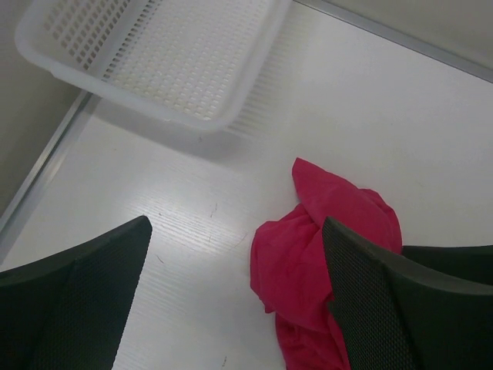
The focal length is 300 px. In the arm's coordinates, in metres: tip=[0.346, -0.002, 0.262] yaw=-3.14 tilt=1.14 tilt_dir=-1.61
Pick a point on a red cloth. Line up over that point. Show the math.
Red cloth: pixel (288, 266)
Going straight down, the gripper lands at: (224, 249)
Offset right in the picture ≈ 0.070 m
Offset up in the picture ≈ -0.020 m
Picture right, in the arm's axes = (cos(yaw), sin(yaw)) = (cos(-3.14), sin(-3.14)) = (-1.000, -0.002)
Picture up, in the arm's axes = (-sin(yaw), cos(yaw)) = (0.002, -1.000)
Move = offset right * picture right + offset up * picture up = 0.070 * (-1.000, -0.002) + (-0.020) * (0.002, -1.000) = (-0.070, 0.020) m
Target = tip + move = (0.346, -0.002) + (-0.070, 0.020) = (0.276, 0.018) m
Distance to move = sqrt((-0.070)^2 + 0.020^2) = 0.073 m
Lined up before the move (within 0.02 m)? 0.073 >= 0.02, so no
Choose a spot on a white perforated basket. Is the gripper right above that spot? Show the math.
White perforated basket: pixel (179, 61)
Going straight down, the gripper lands at: (224, 249)
Offset right in the picture ≈ -0.077 m
Offset up in the picture ≈ 0.272 m
Picture right, in the arm's axes = (cos(yaw), sin(yaw)) = (cos(-3.14), sin(-3.14)) = (-1.000, -0.002)
Picture up, in the arm's axes = (-sin(yaw), cos(yaw)) = (0.002, -1.000)
Move = offset right * picture right + offset up * picture up = -0.077 * (-1.000, -0.002) + 0.272 * (0.002, -1.000) = (0.078, -0.272) m
Target = tip + move = (0.346, -0.002) + (0.078, -0.272) = (0.424, -0.274) m
Distance to move = sqrt(0.078^2 + (-0.272)^2) = 0.283 m
Lined up (within 0.02 m)? 0.283 >= 0.02, so no
